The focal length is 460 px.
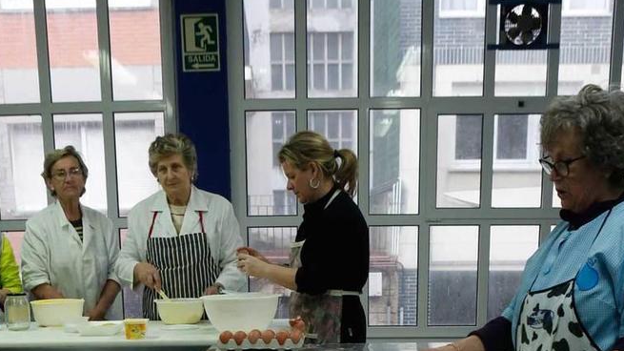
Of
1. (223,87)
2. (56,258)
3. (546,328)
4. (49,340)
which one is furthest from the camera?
(223,87)

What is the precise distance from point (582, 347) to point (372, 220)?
2.28 meters

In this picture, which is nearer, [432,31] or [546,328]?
[546,328]

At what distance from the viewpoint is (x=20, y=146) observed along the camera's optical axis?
10.6 ft

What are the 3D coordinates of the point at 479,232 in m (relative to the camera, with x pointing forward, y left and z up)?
(3.34, -1.19, -0.41)

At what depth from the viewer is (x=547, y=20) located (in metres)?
3.17

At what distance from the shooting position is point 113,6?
315 centimetres

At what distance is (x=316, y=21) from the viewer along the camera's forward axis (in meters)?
3.23

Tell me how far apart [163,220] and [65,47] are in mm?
1885

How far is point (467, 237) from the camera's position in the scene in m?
3.36

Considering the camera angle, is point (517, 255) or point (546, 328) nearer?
point (546, 328)

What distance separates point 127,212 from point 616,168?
3021mm

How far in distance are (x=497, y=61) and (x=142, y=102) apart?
249cm

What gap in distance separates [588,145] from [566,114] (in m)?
0.08

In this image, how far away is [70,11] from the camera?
3.14 metres

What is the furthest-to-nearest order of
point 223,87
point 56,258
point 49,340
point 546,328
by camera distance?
point 223,87 → point 56,258 → point 49,340 → point 546,328

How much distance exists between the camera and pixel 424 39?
10.5 ft

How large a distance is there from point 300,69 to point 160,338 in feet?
6.97

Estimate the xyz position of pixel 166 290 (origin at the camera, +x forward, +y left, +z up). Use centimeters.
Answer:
(201, 65, -51)

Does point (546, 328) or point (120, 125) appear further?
point (120, 125)

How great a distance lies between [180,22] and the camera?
9.64ft

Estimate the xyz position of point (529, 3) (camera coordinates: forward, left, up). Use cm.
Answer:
(313, -144, 114)

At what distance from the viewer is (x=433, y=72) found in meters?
3.25
